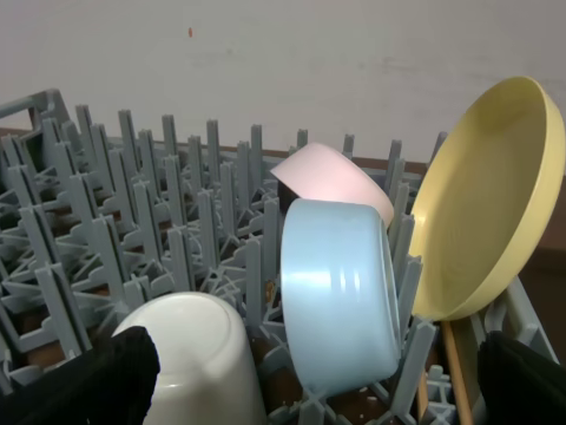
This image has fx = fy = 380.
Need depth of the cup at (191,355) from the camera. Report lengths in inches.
6.2 inches.
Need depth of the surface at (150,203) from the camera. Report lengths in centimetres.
32.6 centimetres.
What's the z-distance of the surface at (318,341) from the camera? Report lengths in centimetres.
17.8 centimetres.
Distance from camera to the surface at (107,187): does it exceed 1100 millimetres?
Nope.
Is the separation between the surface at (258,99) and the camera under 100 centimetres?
Yep.
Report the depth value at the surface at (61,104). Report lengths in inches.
19.6 inches.
